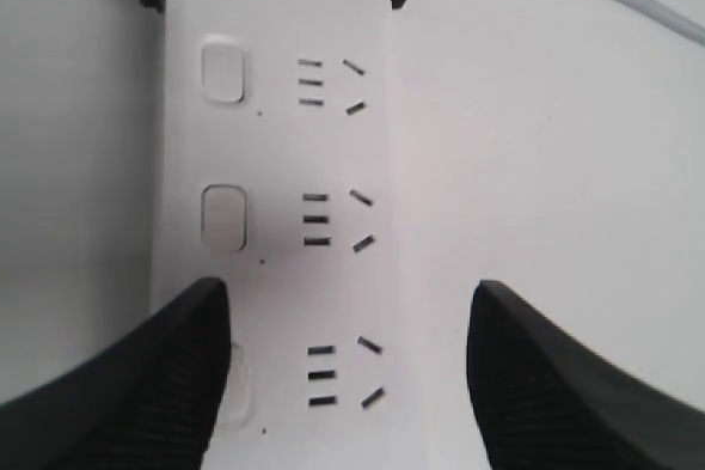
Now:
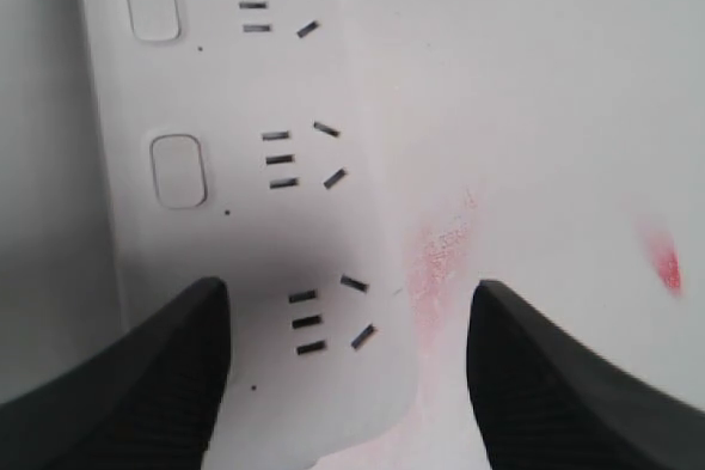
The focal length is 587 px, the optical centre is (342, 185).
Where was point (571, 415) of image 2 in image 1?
on the gripper
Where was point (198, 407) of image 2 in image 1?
on the gripper
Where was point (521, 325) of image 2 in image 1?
on the gripper
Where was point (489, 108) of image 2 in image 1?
hidden
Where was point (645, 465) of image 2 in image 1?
on the gripper
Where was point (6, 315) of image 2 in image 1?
out of view
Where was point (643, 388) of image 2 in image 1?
on the gripper
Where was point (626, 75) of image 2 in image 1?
[679, 388]
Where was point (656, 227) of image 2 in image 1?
out of view
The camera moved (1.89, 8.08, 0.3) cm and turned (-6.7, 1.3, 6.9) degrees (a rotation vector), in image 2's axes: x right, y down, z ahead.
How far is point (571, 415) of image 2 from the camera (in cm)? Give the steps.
In image 1: it moves with the camera, so can't triangulate
Estimated depth ≈ 7.2 cm
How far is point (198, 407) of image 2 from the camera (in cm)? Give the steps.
In image 1: it moves with the camera, so can't triangulate
Estimated depth ≈ 9.8 cm
